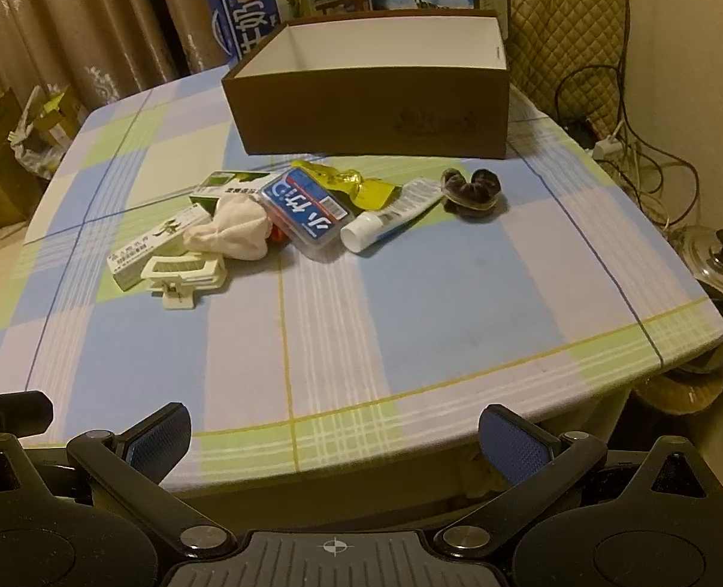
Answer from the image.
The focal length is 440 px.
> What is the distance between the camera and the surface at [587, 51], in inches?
33.2 in
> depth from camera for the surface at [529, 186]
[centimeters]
46.3 cm
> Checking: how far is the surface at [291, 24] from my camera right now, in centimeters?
63.9 cm
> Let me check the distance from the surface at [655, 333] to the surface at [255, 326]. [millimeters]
349 mm
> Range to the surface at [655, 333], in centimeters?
32.1 cm
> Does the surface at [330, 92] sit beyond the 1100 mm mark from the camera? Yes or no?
no
